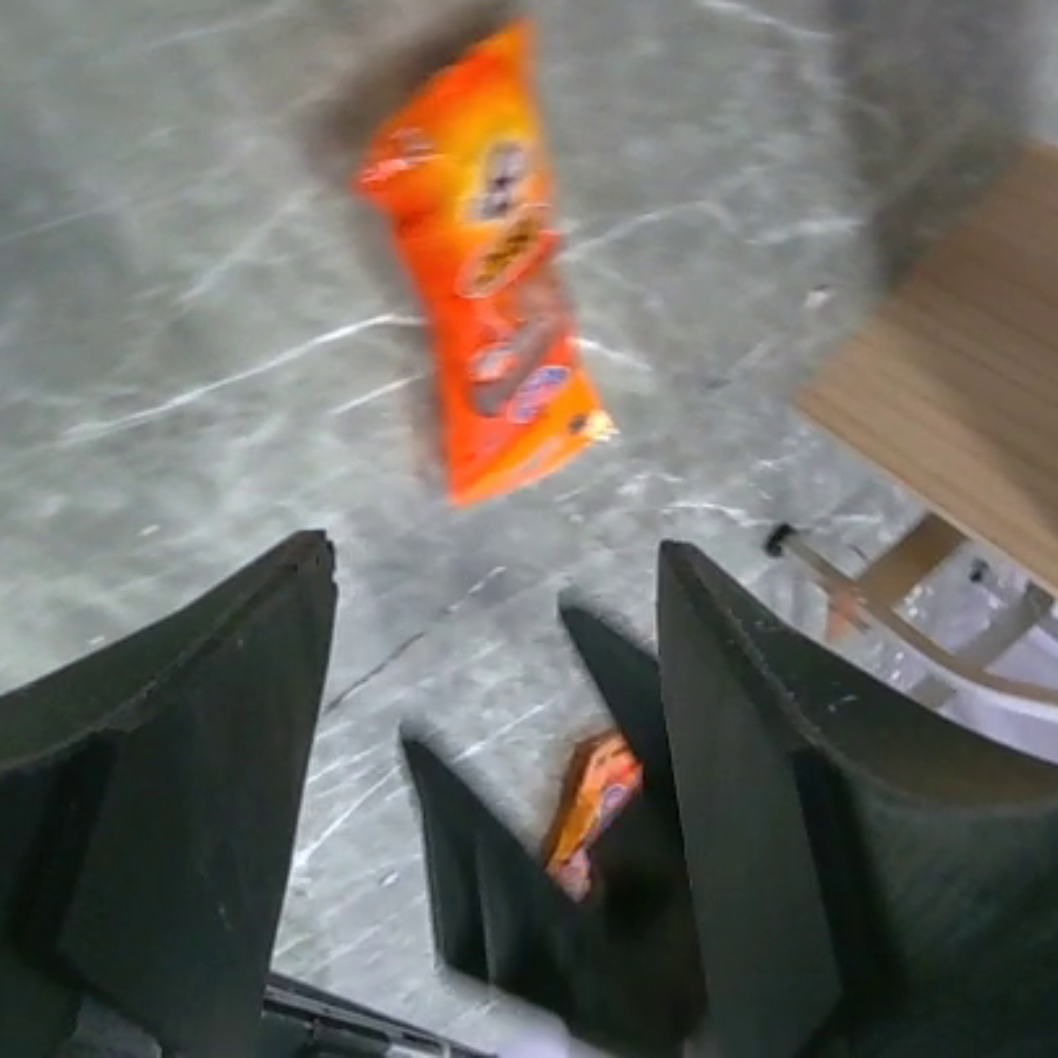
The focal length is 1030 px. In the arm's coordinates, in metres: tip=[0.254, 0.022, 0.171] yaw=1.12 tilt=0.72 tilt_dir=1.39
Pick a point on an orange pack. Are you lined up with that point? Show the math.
Orange pack: pixel (453, 168)
Going straight down, the gripper lands at: (79, 167)
Error right in the picture ~ 0.084 m
Error up in the picture ~ -0.013 m
Picture right, in the arm's axes = (cos(yaw), sin(yaw)) = (cos(1.12), sin(1.12)) = (0.436, 0.900)
Picture up, in the arm's axes = (-sin(yaw), cos(yaw)) = (-0.900, 0.436)
Move = error right * picture right + error up * picture up = 0.084 * (0.436, 0.900) + (-0.013) * (-0.900, 0.436) = (0.048, 0.070) m
Target = tip + move = (0.254, 0.022) + (0.048, 0.070) = (0.302, 0.092) m
Distance to move = sqrt(0.048**2 + 0.070**2) = 0.085 m
Lined up (within 0.02 m)? 0.085 >= 0.02, so no
